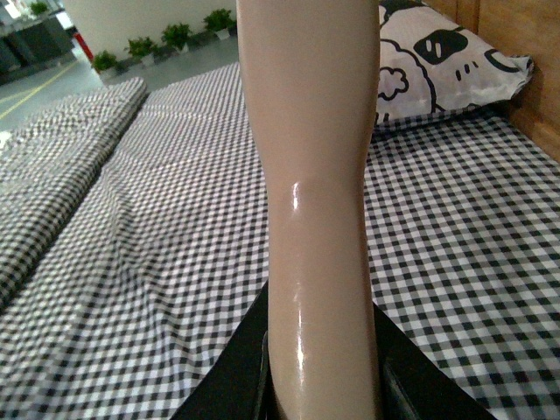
Of pixel <131, 143> and pixel <441, 402>, the camera is farther from pixel <131, 143>.
Of pixel <126, 103> and pixel <542, 127>, the camera is farther from pixel <126, 103>.
Of pixel <226, 288> and pixel <375, 312>, the camera is farther from pixel <226, 288>.
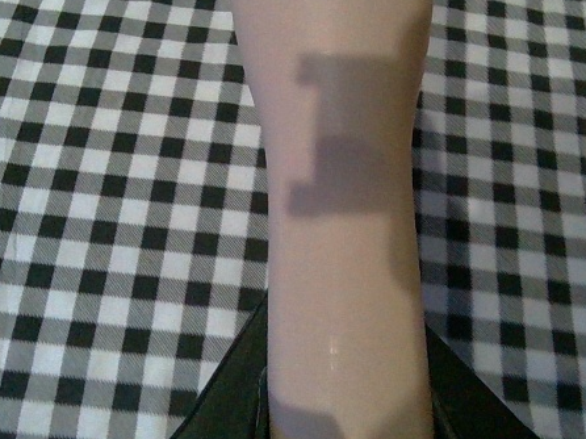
Of pixel <114, 317> and pixel <448, 369>, the camera is farther from pixel <114, 317>.
Of pixel <21, 299> and pixel <325, 145>, the camera is farther from pixel <21, 299>.
Of pixel <113, 359> and pixel <447, 384>, the camera is farther from pixel <113, 359>.
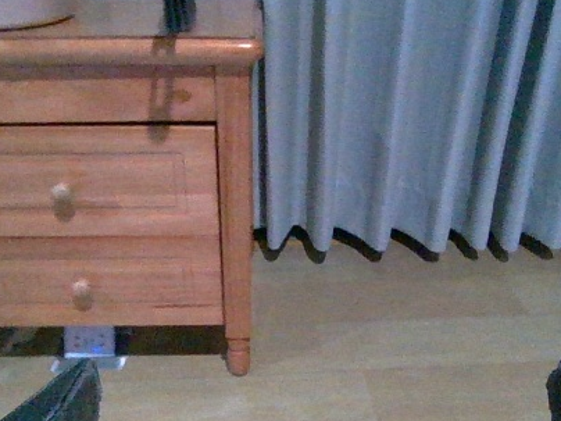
Of pixel <307, 95> and pixel <118, 56>, the camera is farther from pixel <307, 95>.
Of pixel <388, 102> and pixel <145, 182>, the camera is farther from pixel <388, 102>.
